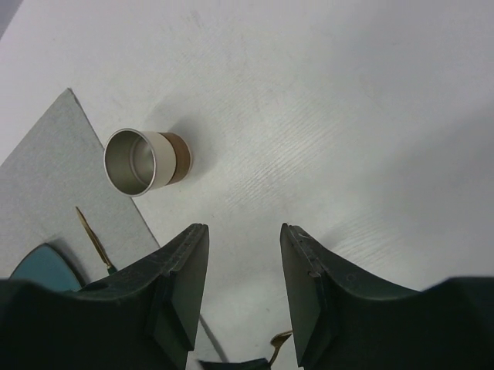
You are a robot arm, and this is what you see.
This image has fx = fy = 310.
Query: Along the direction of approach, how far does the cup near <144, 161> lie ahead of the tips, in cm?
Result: 20.2
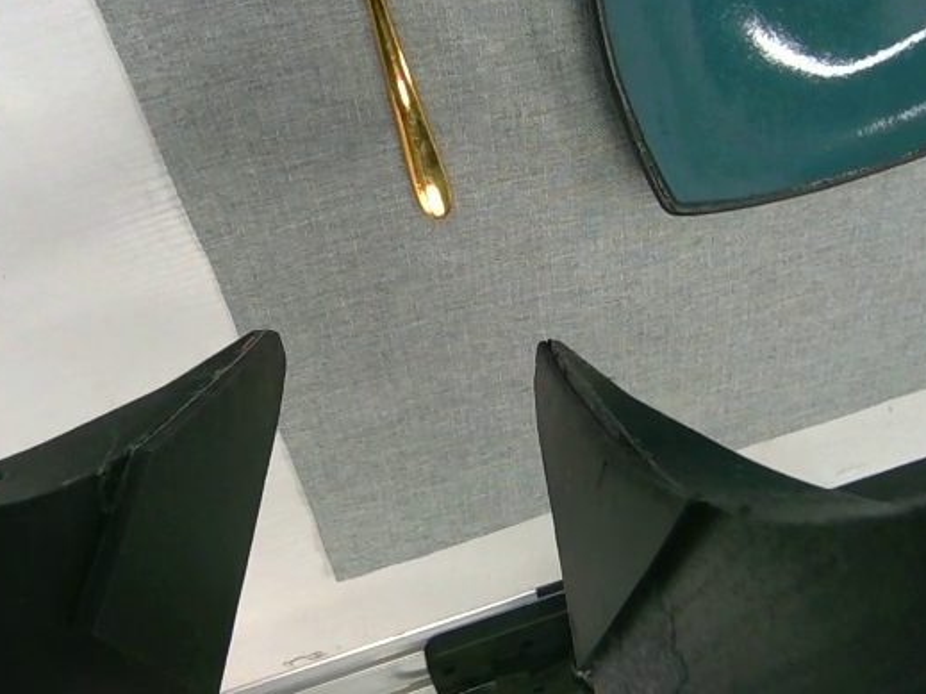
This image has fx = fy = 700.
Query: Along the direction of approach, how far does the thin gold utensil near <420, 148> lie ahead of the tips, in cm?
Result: 9.3
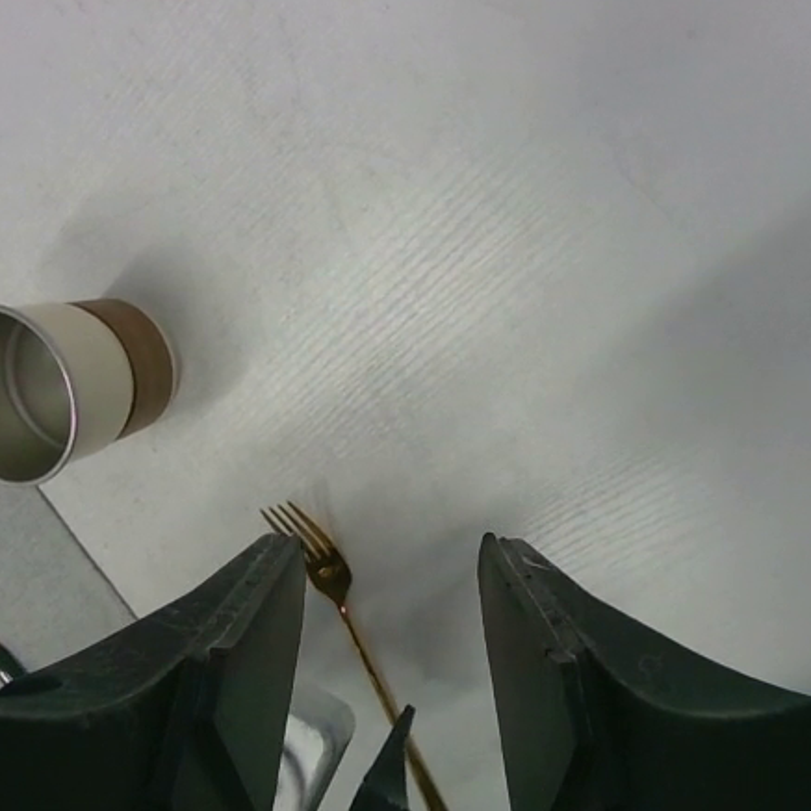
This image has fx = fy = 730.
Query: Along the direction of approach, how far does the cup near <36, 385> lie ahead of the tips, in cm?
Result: 16.7
